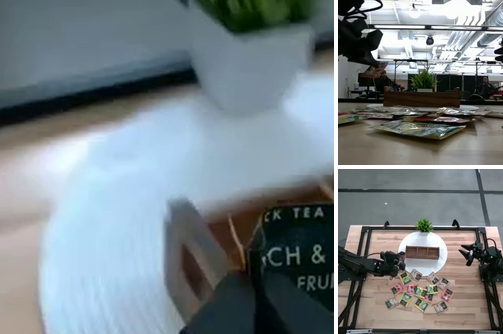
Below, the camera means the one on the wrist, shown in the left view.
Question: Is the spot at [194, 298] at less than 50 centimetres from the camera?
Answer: Yes

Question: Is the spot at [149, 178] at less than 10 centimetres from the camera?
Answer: No

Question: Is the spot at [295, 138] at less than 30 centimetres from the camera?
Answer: No

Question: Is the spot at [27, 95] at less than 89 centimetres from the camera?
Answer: Yes

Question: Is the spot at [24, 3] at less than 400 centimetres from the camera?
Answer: Yes

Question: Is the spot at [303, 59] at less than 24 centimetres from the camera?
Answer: No

